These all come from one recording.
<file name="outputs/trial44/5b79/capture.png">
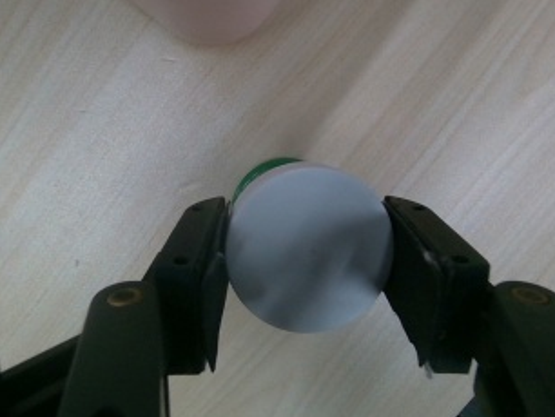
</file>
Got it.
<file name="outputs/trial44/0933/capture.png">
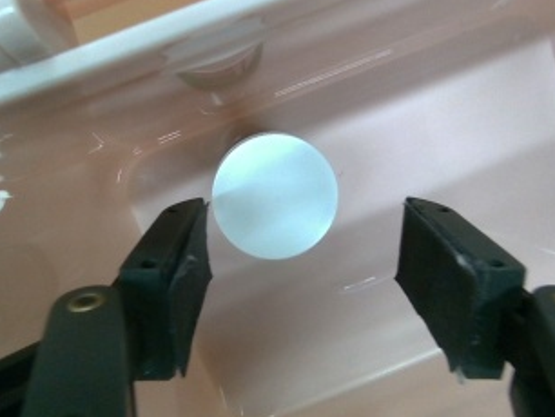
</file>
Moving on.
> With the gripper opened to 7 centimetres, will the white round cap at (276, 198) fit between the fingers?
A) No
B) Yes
B) Yes
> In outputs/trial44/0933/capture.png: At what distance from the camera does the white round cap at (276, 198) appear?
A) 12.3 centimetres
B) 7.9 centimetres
A) 12.3 centimetres
